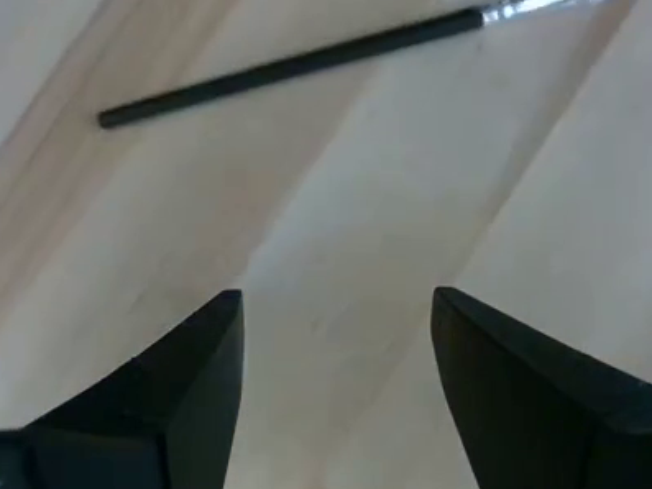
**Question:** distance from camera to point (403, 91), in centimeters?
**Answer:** 14.1 cm.

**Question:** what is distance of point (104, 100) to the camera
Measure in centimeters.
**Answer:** 14.0 cm.

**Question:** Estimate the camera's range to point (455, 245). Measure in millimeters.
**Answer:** 137 mm.

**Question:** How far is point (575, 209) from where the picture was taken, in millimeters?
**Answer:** 138 mm.

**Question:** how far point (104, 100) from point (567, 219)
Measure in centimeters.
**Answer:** 12.5 cm.

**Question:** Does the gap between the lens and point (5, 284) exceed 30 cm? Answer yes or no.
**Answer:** No.

